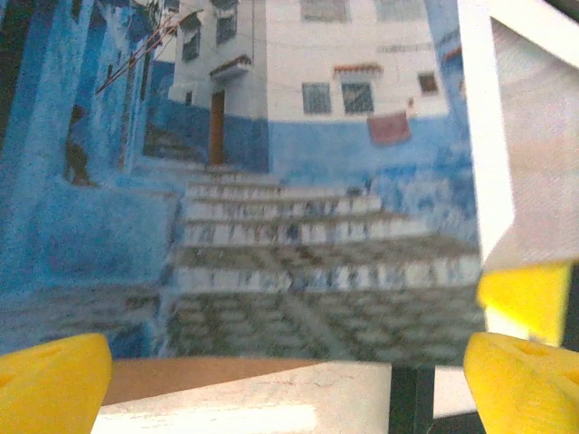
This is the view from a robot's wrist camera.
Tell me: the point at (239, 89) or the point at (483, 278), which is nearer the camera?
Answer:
point at (483, 278)
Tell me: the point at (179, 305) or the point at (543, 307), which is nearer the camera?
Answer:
point at (543, 307)
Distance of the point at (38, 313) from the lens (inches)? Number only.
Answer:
6.8
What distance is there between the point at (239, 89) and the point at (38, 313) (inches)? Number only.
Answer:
6.7
